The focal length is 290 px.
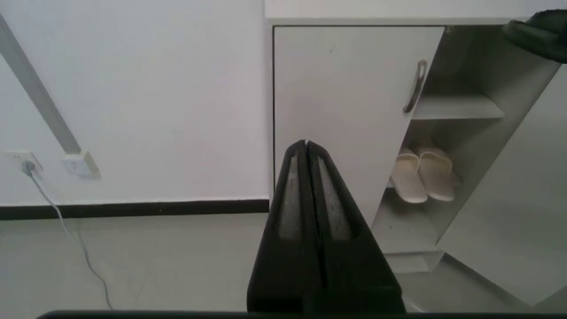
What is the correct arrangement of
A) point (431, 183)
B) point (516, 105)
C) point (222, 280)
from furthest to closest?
point (222, 280), point (431, 183), point (516, 105)

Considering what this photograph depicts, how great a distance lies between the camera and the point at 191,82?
766 millimetres

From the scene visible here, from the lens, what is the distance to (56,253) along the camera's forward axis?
994 millimetres

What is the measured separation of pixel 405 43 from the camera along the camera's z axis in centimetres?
43.6

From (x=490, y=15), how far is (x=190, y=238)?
101.0cm

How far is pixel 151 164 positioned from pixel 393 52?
79.7 centimetres

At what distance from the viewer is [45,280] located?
933mm

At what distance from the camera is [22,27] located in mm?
655

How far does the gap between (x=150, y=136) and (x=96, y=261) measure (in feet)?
1.59

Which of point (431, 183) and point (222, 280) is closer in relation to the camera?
point (431, 183)

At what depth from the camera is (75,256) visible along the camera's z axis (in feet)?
3.24

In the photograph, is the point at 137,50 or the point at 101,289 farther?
the point at 101,289

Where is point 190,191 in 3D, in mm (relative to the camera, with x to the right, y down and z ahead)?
(-331, 103, 1038)

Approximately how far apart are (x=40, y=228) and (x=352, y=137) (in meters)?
1.17

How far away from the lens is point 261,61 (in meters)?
0.72

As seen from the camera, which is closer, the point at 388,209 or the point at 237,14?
the point at 237,14

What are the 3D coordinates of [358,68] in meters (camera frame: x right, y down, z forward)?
(0.117, -0.147, 0.455)

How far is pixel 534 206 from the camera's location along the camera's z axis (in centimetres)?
64.7

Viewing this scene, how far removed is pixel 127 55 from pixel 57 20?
14.9cm

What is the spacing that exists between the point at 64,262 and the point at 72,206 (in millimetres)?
193

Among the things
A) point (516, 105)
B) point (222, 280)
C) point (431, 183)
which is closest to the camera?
point (516, 105)

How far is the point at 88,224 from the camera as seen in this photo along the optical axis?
1065 millimetres

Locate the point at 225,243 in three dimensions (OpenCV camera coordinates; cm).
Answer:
(-20.4, 28.4, 103.4)
